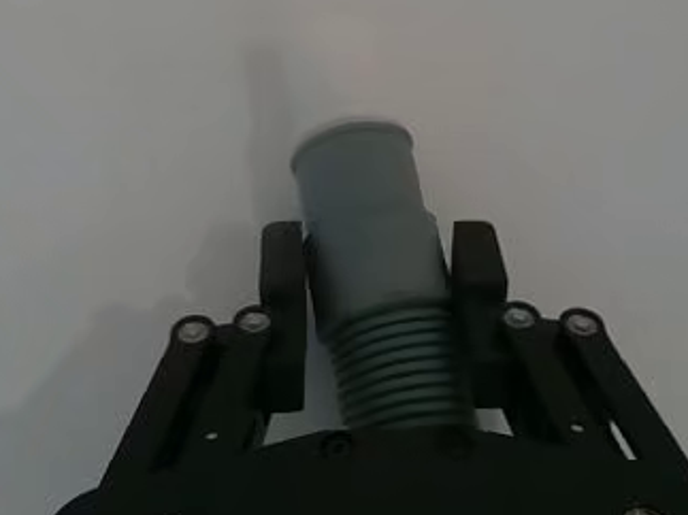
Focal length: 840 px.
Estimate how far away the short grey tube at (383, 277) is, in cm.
15.9
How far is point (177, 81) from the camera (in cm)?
20.9
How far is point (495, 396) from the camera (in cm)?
14.6
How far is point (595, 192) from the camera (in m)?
0.190
